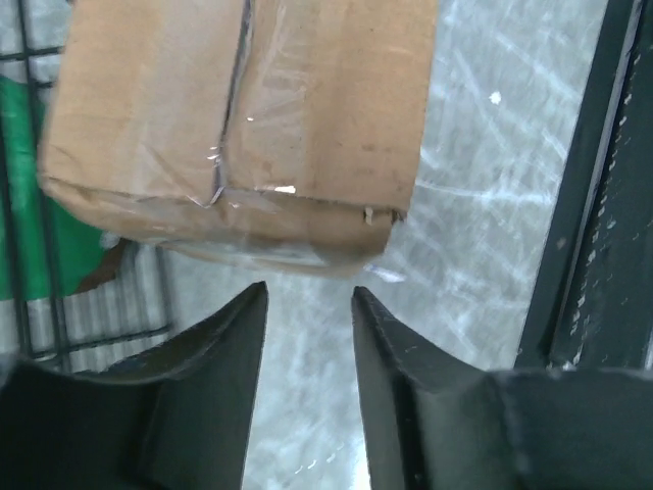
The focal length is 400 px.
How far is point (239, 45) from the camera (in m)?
0.102
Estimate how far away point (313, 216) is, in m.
0.098
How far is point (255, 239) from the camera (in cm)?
10.3
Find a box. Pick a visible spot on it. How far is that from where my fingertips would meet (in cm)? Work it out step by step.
Where the fingertips would meet: at (309, 295), depth ≈ 14.9 cm
Box: at (239, 132), depth ≈ 9.8 cm
Forward = object depth - fingertip depth = 9.8 - 14.9 = -5.1 cm
Right of the fingertips ≈ -1.5 cm
Down from the fingertips ≈ -4.6 cm
Straight-line distance = sqrt(forward^2 + right^2 + down^2) = sqrt((-5.1)^2 + (-1.5)^2 + (-4.6)^2) = 7.0 cm
